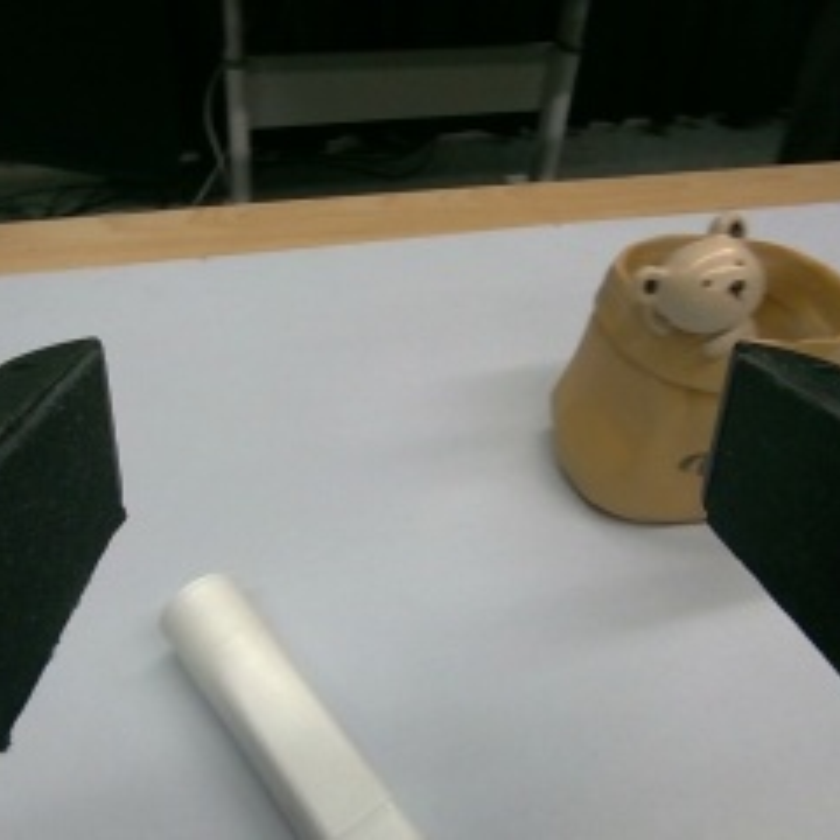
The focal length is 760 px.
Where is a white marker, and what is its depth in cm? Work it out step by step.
Pixel: (274, 715)
Edge pixels: (242, 755), (318, 699)
Span in the image = √((318 − 242)² + (755 − 699)²) = 94 px
True span ≈ 2.3 cm
Distance from the camera = focal length × true span ÷ span in the image = 760 × 2.3 ÷ 94 = 18.6 cm
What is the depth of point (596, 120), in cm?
237.8
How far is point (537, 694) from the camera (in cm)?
21.3
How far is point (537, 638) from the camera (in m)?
0.23
